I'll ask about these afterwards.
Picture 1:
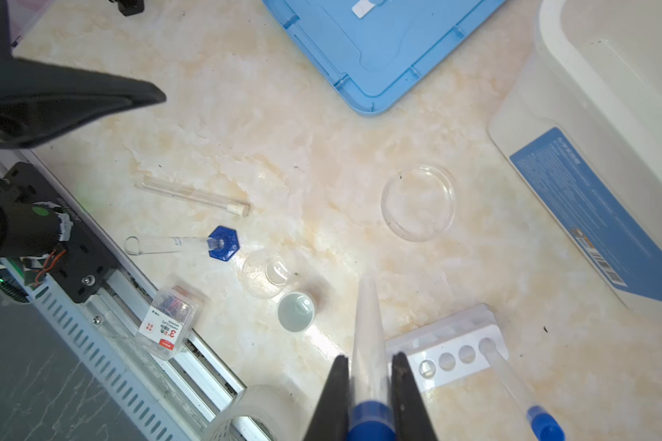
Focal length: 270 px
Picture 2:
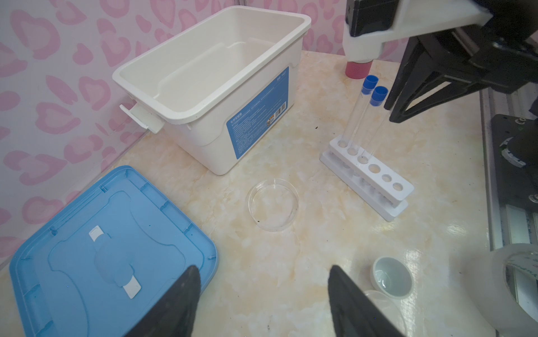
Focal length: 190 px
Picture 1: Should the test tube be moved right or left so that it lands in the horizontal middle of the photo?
Right.

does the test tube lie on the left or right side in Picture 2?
Right.

